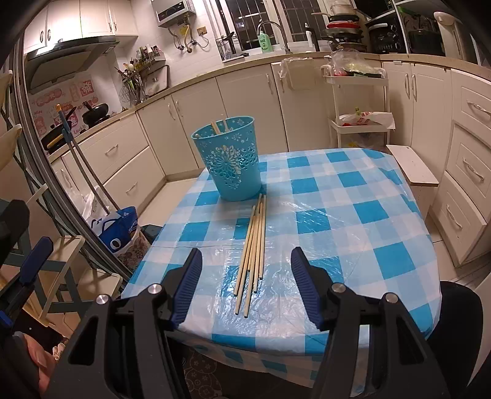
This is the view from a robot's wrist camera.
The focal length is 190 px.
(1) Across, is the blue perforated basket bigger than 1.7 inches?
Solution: Yes
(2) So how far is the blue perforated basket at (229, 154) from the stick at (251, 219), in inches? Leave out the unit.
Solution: 5.1
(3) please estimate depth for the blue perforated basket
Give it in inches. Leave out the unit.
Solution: 13.3
